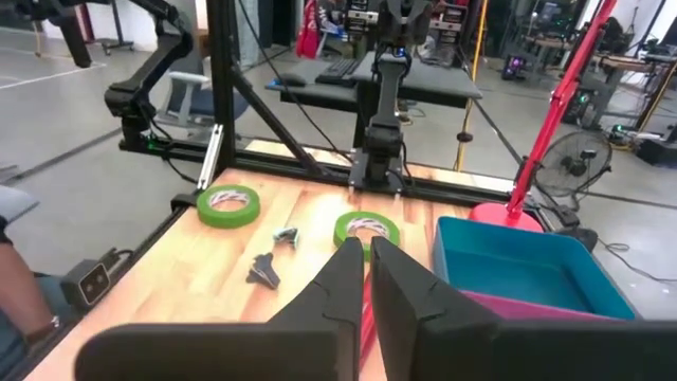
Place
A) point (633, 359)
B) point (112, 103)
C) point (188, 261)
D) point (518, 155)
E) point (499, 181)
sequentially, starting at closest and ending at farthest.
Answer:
point (633, 359), point (188, 261), point (112, 103), point (499, 181), point (518, 155)

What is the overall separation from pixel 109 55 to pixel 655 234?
6444 mm

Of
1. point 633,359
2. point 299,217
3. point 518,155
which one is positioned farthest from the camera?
point 518,155

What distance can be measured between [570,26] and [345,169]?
19.437ft

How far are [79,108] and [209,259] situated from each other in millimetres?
3475

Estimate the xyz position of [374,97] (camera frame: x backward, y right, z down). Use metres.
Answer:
(-1.187, 0.136, -0.327)

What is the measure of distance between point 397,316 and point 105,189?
2.485 meters

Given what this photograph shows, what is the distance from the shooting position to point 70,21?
0.606 m

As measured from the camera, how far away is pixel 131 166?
7.786 ft

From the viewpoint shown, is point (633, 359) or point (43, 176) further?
point (43, 176)

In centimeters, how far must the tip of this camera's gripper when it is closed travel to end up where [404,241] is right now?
56.1

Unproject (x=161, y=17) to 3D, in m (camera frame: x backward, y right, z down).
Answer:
(-0.869, -0.445, -0.447)

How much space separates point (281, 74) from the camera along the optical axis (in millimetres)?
1310

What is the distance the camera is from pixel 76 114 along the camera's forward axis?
3012 mm

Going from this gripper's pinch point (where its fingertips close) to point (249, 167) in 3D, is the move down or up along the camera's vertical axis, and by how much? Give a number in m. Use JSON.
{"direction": "up", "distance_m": 0.078}

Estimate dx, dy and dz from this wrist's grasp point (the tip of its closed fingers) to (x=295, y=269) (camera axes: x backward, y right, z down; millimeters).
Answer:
(-453, -76, 107)

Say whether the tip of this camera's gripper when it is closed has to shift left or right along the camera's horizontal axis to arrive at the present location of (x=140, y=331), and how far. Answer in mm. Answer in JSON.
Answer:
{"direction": "left", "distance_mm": 30}

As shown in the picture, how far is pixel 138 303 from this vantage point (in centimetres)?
47.3

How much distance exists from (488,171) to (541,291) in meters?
2.547

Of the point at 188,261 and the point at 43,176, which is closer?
the point at 188,261

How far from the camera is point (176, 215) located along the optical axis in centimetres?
65.2

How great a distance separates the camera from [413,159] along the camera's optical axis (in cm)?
299.6

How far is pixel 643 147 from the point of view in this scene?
3.564 meters

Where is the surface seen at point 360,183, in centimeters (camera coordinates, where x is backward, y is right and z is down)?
(-78.4, 5.6, -2.0)

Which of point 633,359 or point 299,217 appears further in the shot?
point 299,217

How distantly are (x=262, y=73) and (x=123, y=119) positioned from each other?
395.4 centimetres

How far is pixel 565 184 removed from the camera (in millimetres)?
2523
